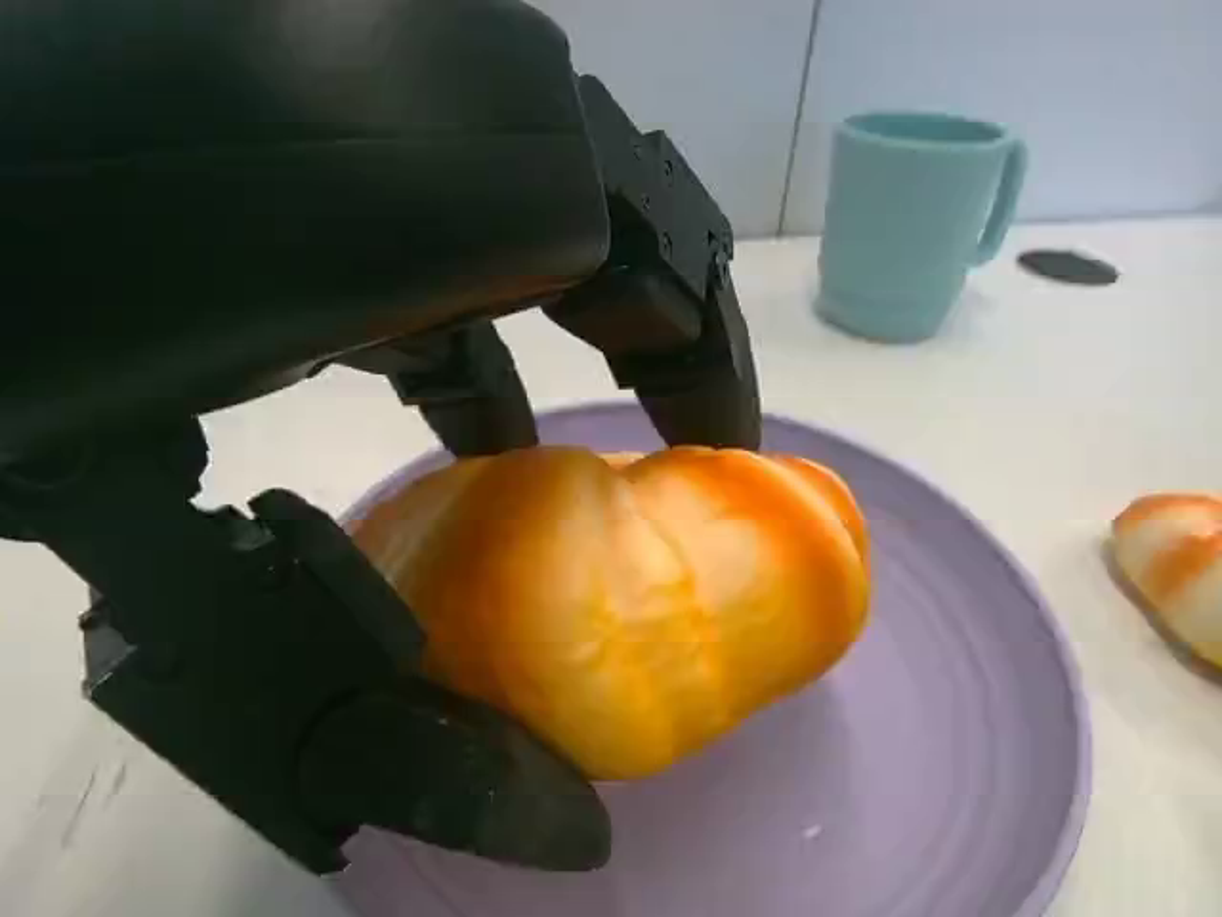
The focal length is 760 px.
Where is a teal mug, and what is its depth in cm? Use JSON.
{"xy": [927, 186], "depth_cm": 32.5}
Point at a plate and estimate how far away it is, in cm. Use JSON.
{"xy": [919, 784], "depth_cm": 18.3}
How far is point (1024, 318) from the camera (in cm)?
40.5
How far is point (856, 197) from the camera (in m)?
0.344
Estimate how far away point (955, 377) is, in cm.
35.2
